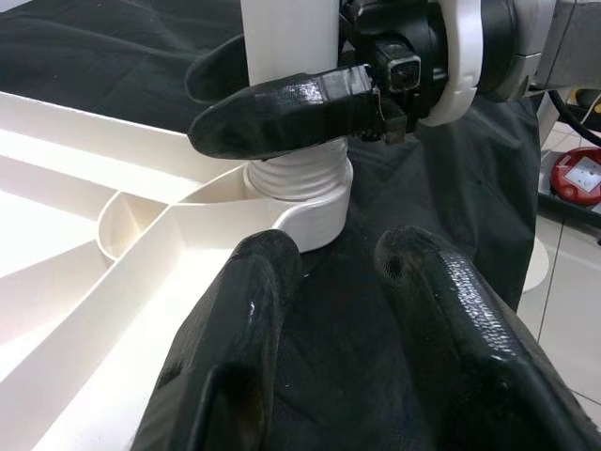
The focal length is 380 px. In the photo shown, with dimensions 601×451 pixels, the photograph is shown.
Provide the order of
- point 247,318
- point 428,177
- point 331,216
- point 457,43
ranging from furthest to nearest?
point 428,177
point 331,216
point 457,43
point 247,318

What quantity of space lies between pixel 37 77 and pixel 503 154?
1.229 ft

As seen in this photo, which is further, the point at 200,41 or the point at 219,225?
the point at 200,41

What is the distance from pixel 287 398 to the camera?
14.5 centimetres

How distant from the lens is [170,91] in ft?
0.98

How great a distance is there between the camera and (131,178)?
225 mm

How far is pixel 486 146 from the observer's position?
246mm

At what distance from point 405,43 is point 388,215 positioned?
10.1 cm

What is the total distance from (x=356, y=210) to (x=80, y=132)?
0.615ft

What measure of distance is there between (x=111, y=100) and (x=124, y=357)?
0.22 m

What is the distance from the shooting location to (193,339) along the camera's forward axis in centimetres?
6.1

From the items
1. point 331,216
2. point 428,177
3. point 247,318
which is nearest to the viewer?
point 247,318

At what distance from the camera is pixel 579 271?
0.98m

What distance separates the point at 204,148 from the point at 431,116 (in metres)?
0.09

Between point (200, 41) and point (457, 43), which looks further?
point (200, 41)

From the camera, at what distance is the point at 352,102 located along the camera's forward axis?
0.429ft

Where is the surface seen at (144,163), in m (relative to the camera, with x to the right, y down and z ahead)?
(-0.100, -0.039, 0.236)

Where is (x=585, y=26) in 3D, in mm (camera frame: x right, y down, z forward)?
(104, -74, 139)

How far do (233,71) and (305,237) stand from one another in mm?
88

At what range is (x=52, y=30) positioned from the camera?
0.40 metres

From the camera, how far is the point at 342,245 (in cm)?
20.0

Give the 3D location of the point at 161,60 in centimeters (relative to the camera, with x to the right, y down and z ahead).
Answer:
(-13.0, -15.0, 34.2)

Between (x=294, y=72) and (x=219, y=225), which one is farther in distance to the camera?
(x=219, y=225)
